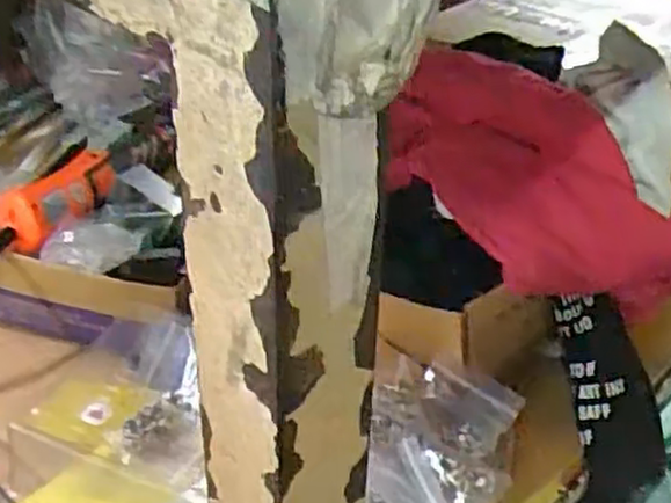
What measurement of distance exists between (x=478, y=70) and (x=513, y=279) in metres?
0.164

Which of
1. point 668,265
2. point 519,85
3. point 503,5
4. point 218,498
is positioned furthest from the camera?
point 503,5

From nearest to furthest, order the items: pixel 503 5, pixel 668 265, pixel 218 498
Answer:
pixel 218 498, pixel 668 265, pixel 503 5

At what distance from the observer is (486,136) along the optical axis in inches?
22.92

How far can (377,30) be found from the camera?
0.188 meters

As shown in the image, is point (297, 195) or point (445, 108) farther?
point (445, 108)

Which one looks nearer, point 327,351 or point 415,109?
point 327,351

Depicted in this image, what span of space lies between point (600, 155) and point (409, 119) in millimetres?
132

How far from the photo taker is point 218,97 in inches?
7.59

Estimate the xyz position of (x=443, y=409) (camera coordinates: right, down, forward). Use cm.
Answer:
(6.6, 9.7, 52.1)

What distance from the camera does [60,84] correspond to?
886mm

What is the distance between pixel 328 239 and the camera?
0.213m

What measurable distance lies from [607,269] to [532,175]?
0.276 feet

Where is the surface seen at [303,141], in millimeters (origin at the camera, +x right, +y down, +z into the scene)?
(-7, -24, 189)

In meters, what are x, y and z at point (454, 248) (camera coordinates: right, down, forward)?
(0.079, -0.002, 0.566)

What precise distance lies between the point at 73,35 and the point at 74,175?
31.5cm

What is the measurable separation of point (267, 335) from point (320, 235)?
0.032m

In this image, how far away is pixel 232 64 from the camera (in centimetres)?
18.3

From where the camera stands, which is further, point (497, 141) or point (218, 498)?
point (497, 141)

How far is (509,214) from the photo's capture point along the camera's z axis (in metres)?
0.522

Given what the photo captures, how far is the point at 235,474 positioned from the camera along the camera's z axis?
0.268 meters

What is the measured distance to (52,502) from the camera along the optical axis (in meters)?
0.504

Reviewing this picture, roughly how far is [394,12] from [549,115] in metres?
0.393
